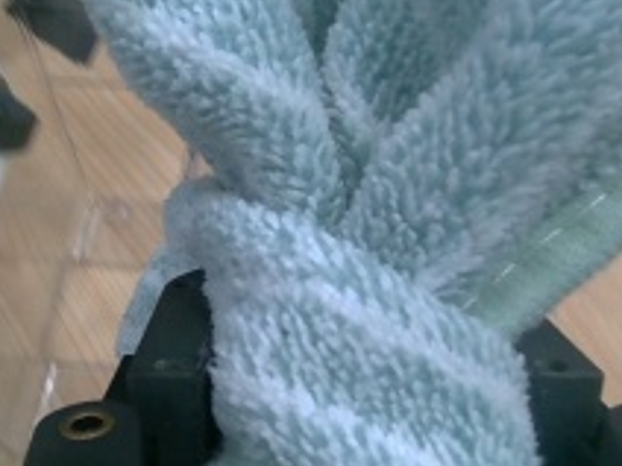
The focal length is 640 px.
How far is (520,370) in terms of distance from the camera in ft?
0.244

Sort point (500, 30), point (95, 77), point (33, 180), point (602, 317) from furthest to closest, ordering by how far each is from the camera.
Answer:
point (95, 77)
point (33, 180)
point (602, 317)
point (500, 30)

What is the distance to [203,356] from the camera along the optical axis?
2.97 inches

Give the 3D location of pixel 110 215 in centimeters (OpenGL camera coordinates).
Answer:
(-10.8, 0.9, -33.9)

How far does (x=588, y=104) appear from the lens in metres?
0.063

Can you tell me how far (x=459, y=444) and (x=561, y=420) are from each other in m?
0.017

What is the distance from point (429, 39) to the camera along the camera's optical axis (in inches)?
2.80

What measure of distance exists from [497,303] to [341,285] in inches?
0.74

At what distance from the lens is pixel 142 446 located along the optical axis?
0.066m

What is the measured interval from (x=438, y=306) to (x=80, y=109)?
0.354 m

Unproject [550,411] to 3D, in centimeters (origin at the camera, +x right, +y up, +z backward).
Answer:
(2.8, -2.1, -7.4)

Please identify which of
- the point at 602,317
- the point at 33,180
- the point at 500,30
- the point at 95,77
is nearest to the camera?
the point at 500,30

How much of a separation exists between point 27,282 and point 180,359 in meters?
0.271

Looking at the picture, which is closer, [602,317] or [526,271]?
[526,271]

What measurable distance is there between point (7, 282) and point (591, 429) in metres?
0.302

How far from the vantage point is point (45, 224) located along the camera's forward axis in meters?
0.333

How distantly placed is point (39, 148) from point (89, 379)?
0.489 ft

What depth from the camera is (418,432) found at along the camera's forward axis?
2.54 inches

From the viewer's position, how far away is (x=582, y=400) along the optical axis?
7.4 centimetres

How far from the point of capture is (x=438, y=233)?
2.74 inches

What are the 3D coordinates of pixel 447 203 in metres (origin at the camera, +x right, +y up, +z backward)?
(0.014, 0.003, -0.068)

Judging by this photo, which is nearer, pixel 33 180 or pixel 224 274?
pixel 224 274
